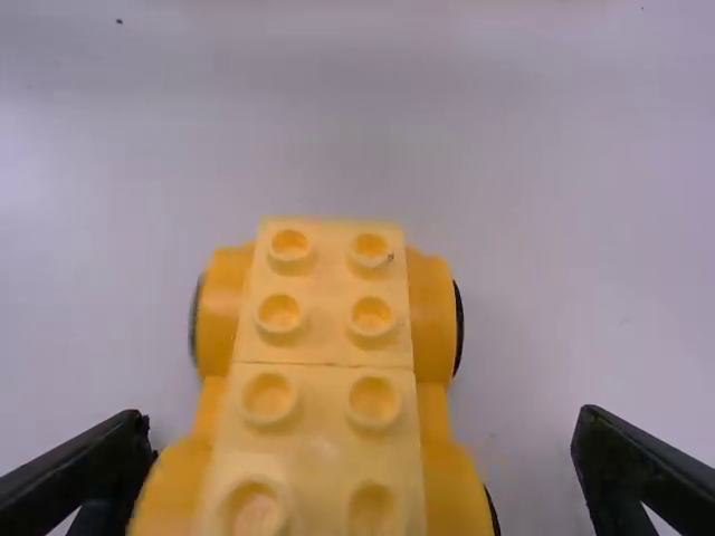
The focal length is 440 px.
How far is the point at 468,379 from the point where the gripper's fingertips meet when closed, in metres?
0.039

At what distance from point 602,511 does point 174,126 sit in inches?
7.69

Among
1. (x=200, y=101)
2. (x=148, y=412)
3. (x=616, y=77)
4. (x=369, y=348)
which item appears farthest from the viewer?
(x=616, y=77)

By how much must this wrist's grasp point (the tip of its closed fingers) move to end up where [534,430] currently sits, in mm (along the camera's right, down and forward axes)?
(44, 5, 16)

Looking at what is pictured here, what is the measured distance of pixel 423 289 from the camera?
0.092 metres

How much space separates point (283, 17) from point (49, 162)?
0.168 metres

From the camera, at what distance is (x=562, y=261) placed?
0.149 meters

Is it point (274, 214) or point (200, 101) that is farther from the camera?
point (200, 101)

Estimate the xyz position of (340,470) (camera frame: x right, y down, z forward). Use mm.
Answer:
(-3, 29, 63)

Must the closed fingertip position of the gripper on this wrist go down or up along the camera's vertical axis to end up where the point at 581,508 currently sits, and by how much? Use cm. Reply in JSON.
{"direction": "down", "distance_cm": 1.9}

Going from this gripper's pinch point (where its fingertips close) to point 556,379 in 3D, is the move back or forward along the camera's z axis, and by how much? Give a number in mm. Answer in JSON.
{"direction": "forward", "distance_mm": 26}

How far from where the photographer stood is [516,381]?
120 millimetres

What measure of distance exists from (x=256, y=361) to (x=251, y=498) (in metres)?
0.021

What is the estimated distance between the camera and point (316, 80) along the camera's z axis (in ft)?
0.717

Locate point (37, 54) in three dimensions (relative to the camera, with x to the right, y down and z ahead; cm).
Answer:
(-16.3, -11.1, 21.9)

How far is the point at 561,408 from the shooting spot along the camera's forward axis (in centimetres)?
11.5

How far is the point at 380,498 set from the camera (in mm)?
63

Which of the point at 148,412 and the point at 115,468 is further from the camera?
the point at 148,412

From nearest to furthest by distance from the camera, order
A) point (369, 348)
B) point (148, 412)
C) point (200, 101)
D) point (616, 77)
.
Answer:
point (369, 348) → point (148, 412) → point (200, 101) → point (616, 77)

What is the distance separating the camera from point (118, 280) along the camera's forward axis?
0.133 metres

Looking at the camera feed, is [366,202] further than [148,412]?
Yes

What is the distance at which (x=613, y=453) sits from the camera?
0.260 feet

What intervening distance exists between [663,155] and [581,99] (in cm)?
5.1

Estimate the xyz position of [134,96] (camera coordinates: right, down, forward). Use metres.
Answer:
(-0.103, -0.081, 0.200)

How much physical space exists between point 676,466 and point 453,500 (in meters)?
0.034

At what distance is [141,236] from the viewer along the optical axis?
145mm

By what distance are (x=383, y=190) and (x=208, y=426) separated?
11.3 cm
